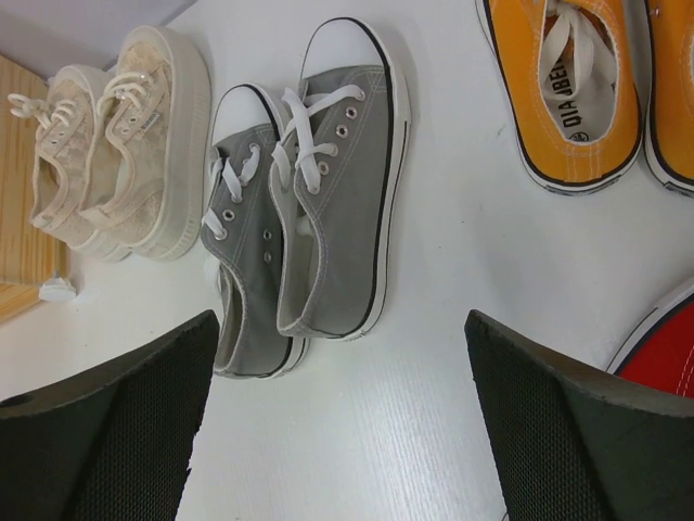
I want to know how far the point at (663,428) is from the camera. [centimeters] 5.6 centimeters.
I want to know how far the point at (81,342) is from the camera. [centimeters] 46.8 centimeters.
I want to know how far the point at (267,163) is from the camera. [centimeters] 33.2 centimeters.
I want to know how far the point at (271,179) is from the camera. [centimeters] 27.5 centimeters.
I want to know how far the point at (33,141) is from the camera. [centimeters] 51.6 centimeters.
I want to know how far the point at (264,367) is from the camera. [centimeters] 30.1 centimeters.
